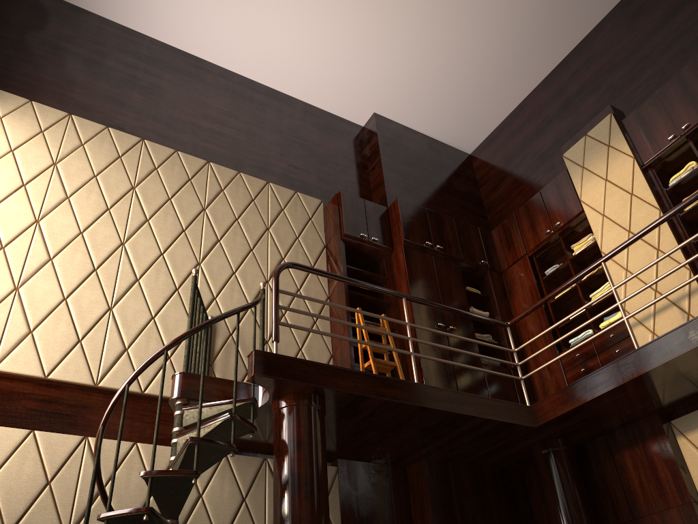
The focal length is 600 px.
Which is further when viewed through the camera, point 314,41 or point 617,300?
point 314,41

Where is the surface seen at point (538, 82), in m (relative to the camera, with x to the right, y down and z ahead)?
(2.20, -2.08, 7.01)

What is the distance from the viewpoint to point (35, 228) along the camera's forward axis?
433 cm

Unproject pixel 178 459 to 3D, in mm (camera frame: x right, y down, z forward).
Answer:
(-899, 1043, 3195)

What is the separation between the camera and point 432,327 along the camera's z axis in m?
5.29

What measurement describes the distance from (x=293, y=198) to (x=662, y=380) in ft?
11.7

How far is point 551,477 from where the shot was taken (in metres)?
4.45

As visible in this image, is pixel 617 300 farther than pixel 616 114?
No

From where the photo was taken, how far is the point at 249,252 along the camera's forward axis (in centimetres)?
526

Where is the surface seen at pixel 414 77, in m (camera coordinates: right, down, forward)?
(0.74, -2.08, 6.83)

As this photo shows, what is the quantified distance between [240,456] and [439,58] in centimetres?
469

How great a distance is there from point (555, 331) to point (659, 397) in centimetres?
156

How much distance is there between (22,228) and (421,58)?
438 cm

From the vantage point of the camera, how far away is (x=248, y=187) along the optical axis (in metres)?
5.68

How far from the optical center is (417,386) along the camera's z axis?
156 inches

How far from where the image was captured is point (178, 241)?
16.1ft

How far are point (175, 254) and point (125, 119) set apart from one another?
147 cm

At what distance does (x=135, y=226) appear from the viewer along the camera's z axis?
4.77 metres

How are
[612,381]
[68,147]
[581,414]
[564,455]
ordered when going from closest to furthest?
[612,381], [581,414], [564,455], [68,147]

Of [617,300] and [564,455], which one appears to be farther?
[564,455]

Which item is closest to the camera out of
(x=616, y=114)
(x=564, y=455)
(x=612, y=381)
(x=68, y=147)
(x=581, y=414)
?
(x=612, y=381)

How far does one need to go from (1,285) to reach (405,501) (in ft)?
10.8

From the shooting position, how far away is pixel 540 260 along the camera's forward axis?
6.02 m
